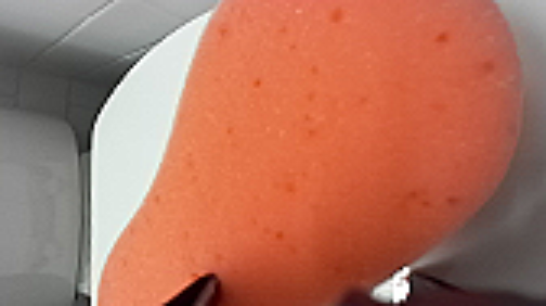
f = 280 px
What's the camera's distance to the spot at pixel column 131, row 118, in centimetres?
32.5 centimetres.

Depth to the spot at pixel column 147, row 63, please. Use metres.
0.303 metres.

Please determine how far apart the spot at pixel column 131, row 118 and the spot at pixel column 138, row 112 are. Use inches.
0.6 inches.

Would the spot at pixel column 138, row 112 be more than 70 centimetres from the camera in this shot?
No.

